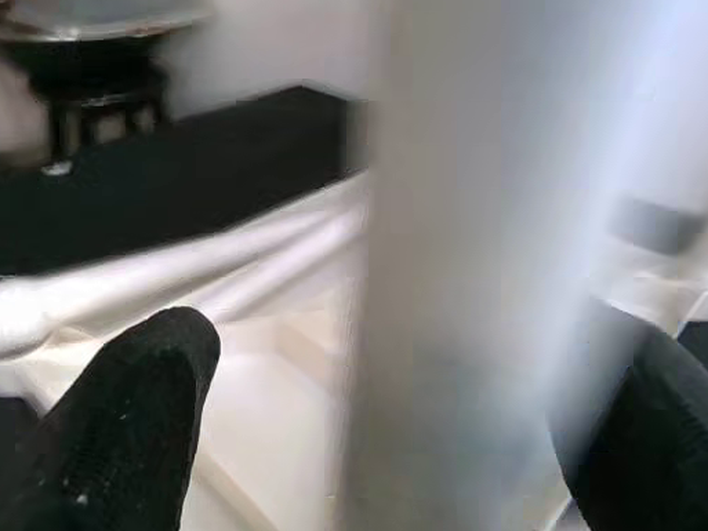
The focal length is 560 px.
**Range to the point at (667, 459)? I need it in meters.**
Approx. 0.068 m

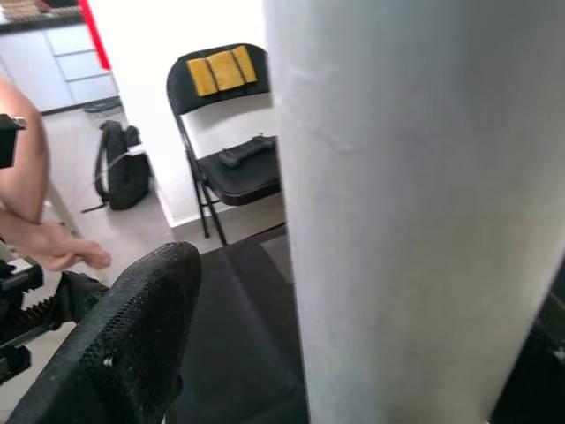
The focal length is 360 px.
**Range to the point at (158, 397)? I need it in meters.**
Approx. 0.066 m

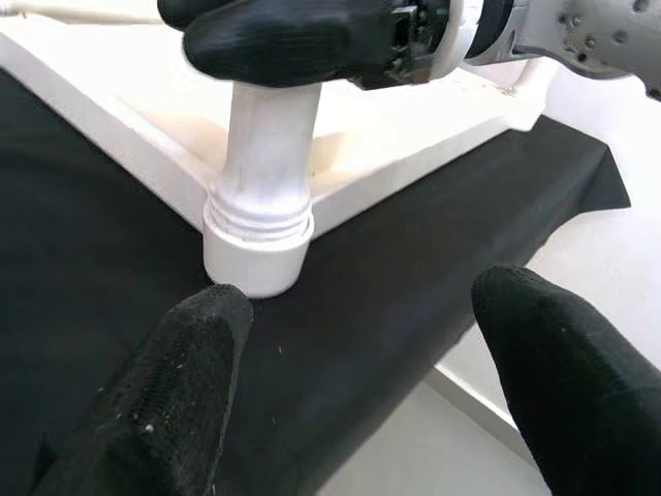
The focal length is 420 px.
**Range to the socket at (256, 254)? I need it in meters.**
Approx. 0.204 m

